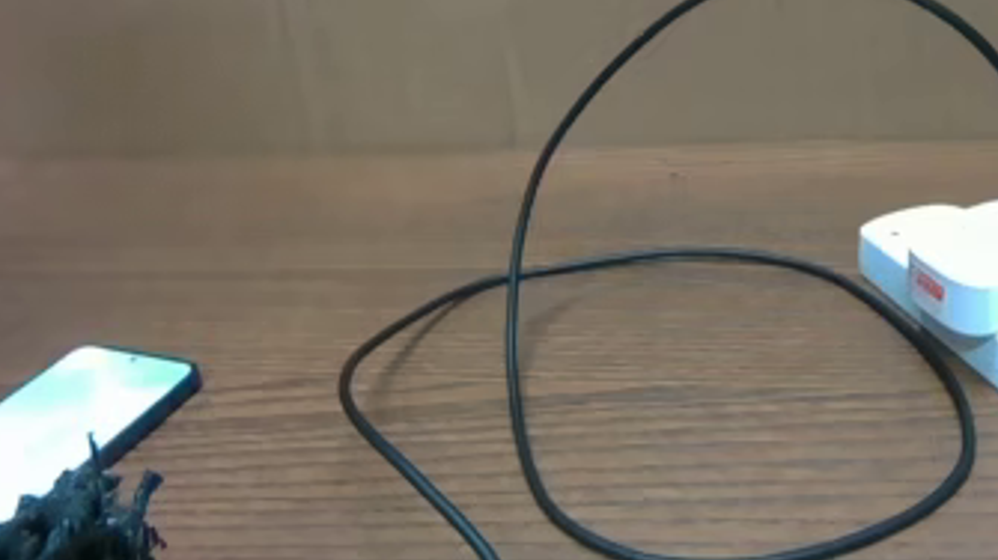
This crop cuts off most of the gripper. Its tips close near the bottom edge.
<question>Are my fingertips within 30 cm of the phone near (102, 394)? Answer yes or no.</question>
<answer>no</answer>
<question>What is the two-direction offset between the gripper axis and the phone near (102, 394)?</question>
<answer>23.3 cm to the left, then 18.5 cm down</answer>
